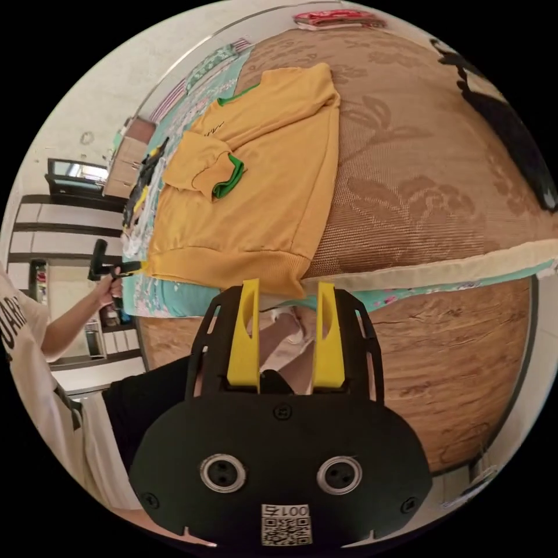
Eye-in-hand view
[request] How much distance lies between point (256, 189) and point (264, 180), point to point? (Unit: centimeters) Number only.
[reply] 1.7
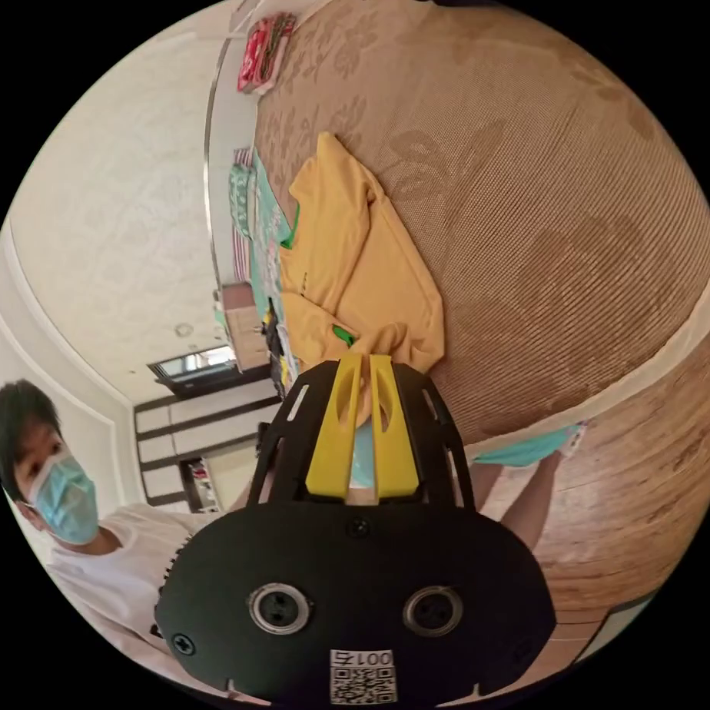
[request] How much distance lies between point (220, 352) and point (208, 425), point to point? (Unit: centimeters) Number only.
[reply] 120.7
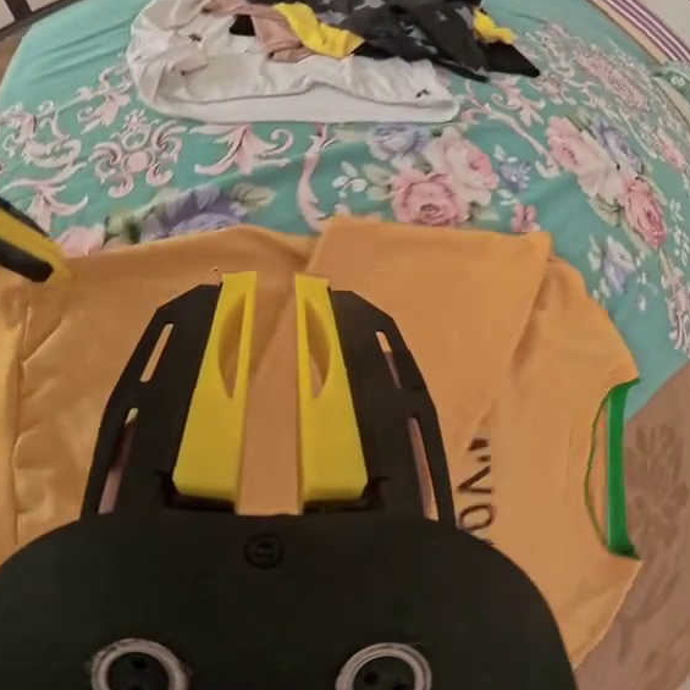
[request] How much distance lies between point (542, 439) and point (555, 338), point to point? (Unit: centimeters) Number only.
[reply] 8.8
